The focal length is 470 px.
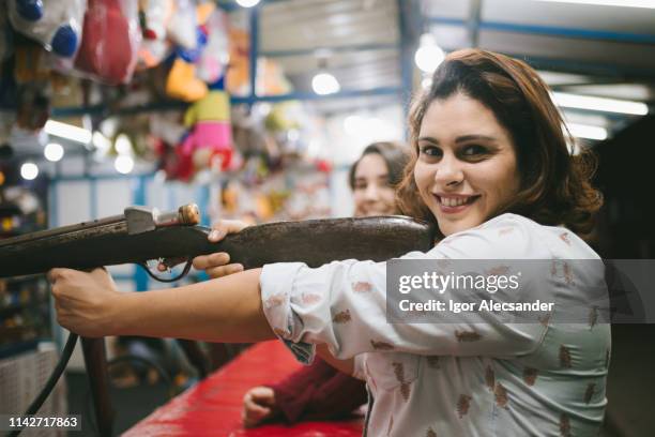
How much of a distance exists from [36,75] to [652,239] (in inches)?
316

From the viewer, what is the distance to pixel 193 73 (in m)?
2.99

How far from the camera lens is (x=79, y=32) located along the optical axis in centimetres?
180

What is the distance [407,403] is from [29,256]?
897 millimetres

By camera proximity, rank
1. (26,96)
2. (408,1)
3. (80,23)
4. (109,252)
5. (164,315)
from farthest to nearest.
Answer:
(408,1) > (26,96) > (80,23) > (109,252) > (164,315)

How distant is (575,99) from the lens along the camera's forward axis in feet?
22.1

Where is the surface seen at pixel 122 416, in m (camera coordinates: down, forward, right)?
(1.76, 4.22, -1.83)

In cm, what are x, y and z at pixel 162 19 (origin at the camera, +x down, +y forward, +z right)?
(-97, 231, -81)

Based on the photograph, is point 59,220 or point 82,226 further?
point 59,220

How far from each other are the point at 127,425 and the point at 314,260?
144 inches

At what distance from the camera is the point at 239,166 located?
4.56 metres

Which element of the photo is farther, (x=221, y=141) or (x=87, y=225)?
(x=221, y=141)

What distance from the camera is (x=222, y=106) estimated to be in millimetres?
3162

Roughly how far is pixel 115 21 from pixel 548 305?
6.54 feet

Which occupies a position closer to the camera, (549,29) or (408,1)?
(408,1)

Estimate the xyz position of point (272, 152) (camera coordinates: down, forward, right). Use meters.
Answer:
(-0.68, 4.90, -0.57)

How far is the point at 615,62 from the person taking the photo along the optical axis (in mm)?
5234

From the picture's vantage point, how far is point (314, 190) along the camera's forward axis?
7664 mm

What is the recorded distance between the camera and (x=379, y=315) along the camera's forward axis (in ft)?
2.48

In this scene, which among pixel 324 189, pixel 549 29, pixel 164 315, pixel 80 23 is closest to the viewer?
pixel 164 315

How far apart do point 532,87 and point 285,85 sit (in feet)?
14.7

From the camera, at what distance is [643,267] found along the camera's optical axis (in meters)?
1.10

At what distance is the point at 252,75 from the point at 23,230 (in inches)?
128
